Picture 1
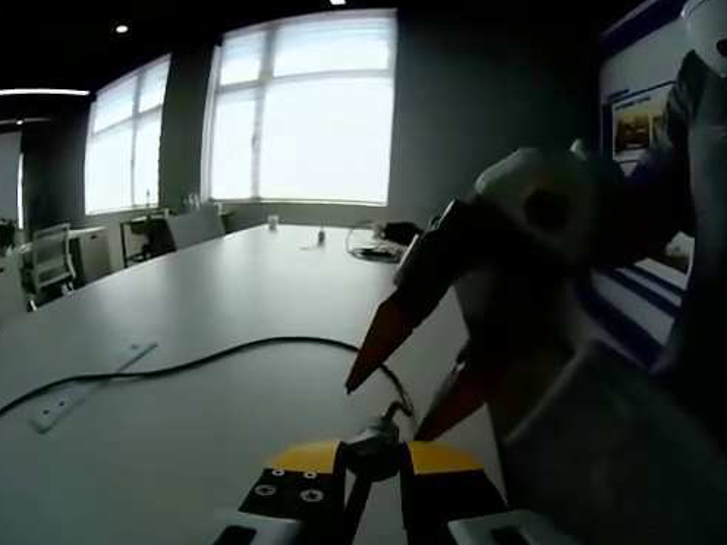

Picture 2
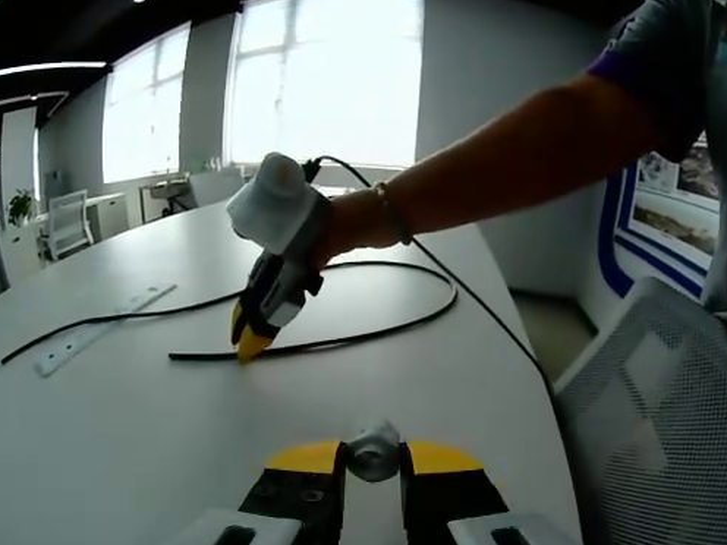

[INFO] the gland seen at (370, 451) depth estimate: 108 millimeters
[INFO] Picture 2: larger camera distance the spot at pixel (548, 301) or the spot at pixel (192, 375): the spot at pixel (548, 301)
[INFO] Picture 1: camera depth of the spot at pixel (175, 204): 2829 millimeters
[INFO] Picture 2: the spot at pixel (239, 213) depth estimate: 225 millimeters
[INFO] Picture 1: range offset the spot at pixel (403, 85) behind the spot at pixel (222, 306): 1399 millimeters
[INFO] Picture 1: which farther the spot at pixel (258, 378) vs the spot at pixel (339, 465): the spot at pixel (258, 378)
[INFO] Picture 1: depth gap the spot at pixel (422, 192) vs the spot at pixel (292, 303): 1536 millimeters
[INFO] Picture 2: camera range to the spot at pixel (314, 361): 324 millimeters
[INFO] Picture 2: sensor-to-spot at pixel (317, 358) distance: 329 millimeters
